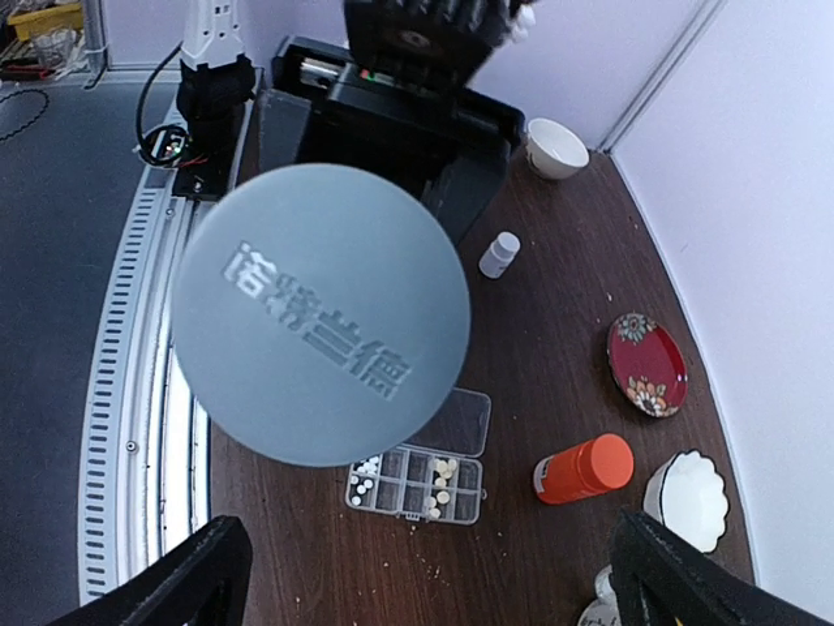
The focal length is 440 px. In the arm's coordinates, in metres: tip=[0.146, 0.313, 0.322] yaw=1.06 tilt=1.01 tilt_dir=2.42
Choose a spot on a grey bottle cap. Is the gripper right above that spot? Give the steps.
Grey bottle cap: at (319, 303)
Going straight down, the gripper lands at: (320, 551)
Gap right in the picture ≈ -0.032 m
Gap up in the picture ≈ 0.033 m
Picture right, in the arm's axes = (cos(yaw), sin(yaw)) = (cos(1.06), sin(1.06)) = (0.489, 0.872)
Picture up, in the arm's axes = (-sin(yaw), cos(yaw)) = (-0.872, 0.489)
Move = gap right · picture right + gap up · picture up = -0.032 · (0.489, 0.872) + 0.033 · (-0.872, 0.489) = (-0.044, -0.012) m
New position = tip + move = (0.146, 0.313) + (-0.044, -0.012) = (0.102, 0.301) m
Length of the move = √((-0.044)² + (-0.012)²) = 0.046 m
Lined up (within 0.02 m)? 0.046 ≥ 0.02, so no
